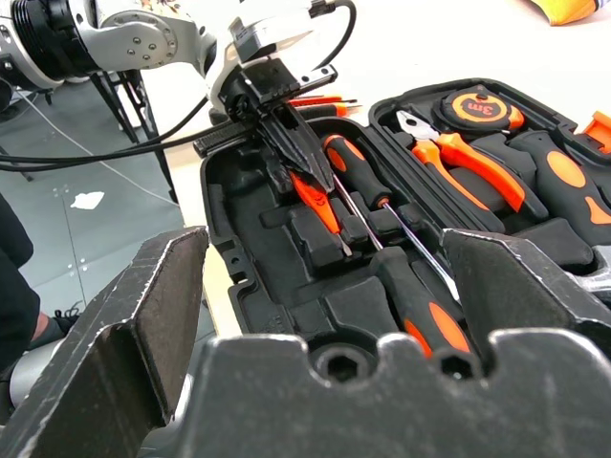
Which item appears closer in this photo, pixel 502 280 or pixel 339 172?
pixel 502 280

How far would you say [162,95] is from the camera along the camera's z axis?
442mm

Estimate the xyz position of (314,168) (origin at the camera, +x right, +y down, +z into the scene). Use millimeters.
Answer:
(6, -43, 270)

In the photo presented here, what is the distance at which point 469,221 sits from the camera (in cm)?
24.1

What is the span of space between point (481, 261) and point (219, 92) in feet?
0.813

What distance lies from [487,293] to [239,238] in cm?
20.3

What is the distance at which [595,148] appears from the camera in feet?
0.901

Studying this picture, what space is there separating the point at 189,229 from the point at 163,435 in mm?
45

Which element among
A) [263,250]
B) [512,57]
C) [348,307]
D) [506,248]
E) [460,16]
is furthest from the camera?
[460,16]

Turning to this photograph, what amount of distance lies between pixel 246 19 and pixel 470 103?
8.03 inches

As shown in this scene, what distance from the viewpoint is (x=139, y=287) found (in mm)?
64

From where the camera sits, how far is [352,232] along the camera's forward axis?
0.805 feet

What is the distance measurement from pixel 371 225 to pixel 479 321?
0.167 metres

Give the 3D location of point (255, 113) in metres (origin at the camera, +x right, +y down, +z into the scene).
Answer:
(-0.036, -0.085, 0.279)

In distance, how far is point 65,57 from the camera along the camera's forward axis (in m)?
0.275

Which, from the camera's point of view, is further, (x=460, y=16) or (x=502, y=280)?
(x=460, y=16)

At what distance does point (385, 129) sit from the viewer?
307 mm

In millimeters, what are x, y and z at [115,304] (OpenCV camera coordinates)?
(-31, 12, 61)

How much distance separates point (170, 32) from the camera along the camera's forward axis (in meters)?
0.281

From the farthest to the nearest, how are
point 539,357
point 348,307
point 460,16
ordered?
point 460,16 > point 348,307 > point 539,357

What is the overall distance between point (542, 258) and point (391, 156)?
22.9cm

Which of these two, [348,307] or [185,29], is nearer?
[348,307]

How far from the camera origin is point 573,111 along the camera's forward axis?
35.4cm
